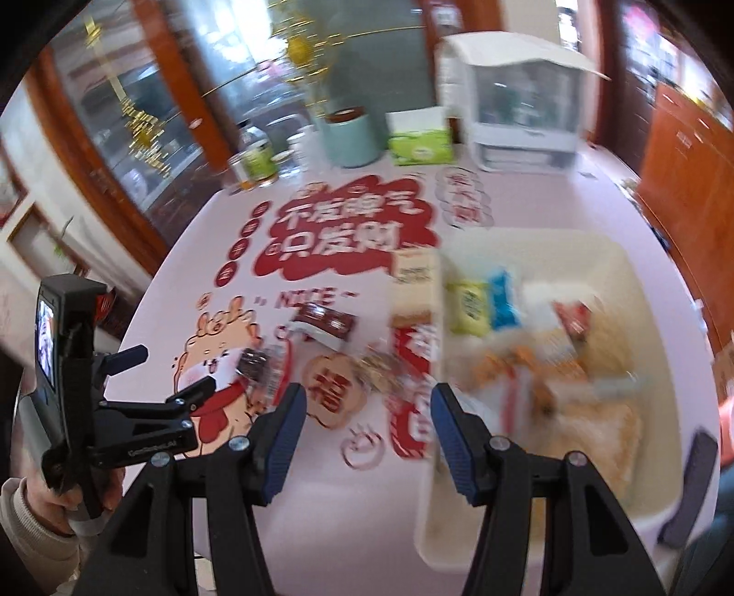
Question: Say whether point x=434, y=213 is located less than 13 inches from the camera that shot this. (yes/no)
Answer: No.

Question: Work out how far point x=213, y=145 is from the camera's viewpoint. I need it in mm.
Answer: Around 626 millimetres.

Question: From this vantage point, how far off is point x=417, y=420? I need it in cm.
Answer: Around 27.2 centimetres.

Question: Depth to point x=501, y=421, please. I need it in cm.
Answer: Around 15.8 centimetres.

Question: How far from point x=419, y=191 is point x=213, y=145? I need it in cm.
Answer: Around 63.6 centimetres.

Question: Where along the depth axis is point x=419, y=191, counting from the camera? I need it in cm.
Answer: Around 49.1 centimetres.

